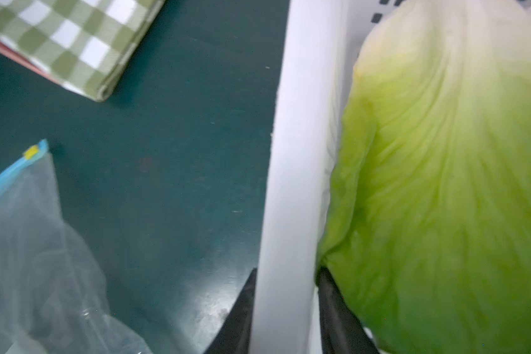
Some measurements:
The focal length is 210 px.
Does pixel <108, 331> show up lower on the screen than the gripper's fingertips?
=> yes
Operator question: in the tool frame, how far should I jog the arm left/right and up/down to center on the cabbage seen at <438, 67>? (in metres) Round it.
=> 0.06 to the right; 0.08 up
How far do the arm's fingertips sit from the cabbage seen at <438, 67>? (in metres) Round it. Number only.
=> 0.11
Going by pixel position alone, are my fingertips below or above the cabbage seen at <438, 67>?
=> below
